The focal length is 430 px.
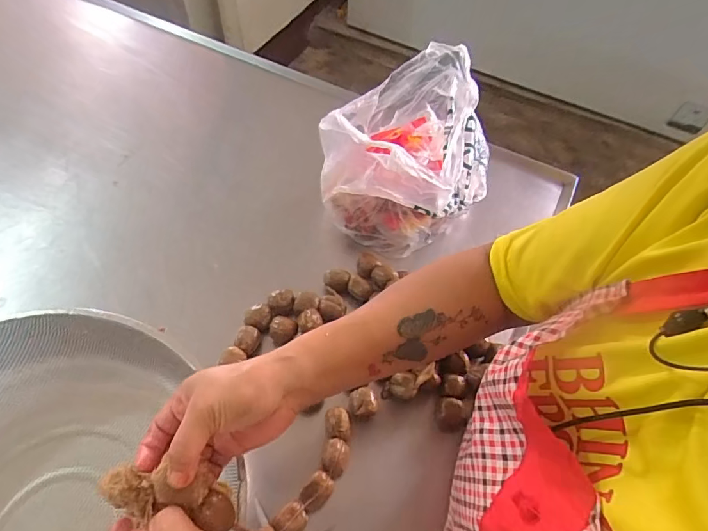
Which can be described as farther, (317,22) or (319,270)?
(317,22)

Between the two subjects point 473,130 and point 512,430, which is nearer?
point 512,430

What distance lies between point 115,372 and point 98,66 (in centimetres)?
68.3

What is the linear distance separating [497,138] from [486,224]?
168.6 cm

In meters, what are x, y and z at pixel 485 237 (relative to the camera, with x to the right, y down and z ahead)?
(0.213, -0.045, 0.702)

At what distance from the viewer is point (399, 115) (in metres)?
0.698

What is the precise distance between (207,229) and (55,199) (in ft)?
0.799

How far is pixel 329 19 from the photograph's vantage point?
2.376m

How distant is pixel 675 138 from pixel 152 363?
8.101 ft

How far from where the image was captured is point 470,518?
0.291m

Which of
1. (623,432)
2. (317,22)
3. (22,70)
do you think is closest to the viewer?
(623,432)

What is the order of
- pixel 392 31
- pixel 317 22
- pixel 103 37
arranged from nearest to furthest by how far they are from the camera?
pixel 103 37, pixel 392 31, pixel 317 22

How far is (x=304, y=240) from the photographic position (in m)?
0.682

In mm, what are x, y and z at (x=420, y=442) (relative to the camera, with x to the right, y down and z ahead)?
(81, 216, 528)

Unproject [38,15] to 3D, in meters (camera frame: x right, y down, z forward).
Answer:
(-0.665, -0.527, 0.912)

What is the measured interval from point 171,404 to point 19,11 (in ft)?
3.370

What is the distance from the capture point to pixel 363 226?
62.2 centimetres

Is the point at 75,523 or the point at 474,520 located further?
the point at 75,523

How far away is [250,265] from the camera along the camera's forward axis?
26.42 inches

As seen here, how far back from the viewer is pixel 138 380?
19.09 inches

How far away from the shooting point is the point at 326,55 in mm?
2204

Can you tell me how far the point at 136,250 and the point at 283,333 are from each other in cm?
27.3

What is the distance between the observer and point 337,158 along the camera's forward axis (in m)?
0.577
